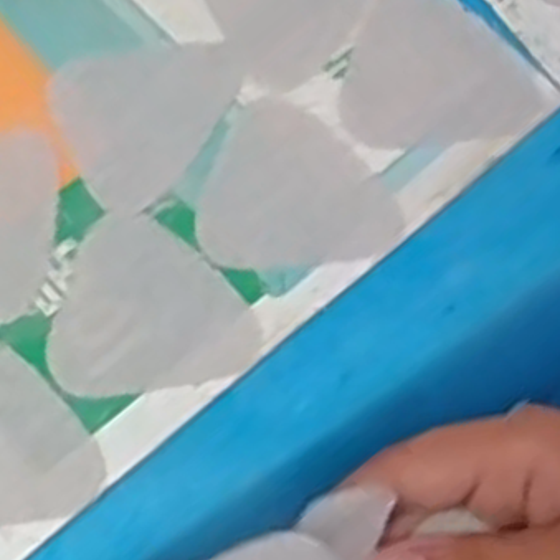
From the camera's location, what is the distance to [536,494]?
29.2cm

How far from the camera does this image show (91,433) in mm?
349

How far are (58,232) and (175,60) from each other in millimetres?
71

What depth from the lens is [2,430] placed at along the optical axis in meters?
0.351

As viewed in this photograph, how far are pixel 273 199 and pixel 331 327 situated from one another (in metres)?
0.047

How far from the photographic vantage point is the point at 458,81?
1.279 ft

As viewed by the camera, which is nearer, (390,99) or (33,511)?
(33,511)

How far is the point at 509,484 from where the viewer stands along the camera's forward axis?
0.293 metres

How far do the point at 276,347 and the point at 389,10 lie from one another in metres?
0.125

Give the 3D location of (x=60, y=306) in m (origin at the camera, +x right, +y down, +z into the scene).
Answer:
(-0.066, 0.008, 0.369)

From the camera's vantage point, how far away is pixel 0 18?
0.417m

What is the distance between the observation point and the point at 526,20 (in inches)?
15.69

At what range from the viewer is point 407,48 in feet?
1.299

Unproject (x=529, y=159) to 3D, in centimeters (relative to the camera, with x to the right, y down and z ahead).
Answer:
(7.9, -3.8, 37.8)

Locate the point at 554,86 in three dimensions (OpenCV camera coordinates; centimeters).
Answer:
(8.9, -6.3, 38.6)

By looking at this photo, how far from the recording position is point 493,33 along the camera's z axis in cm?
39.7

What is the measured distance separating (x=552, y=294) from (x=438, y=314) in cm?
3.6

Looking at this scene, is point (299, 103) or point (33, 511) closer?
point (33, 511)

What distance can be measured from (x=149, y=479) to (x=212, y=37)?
0.152 m

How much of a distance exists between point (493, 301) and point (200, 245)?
9.1 centimetres
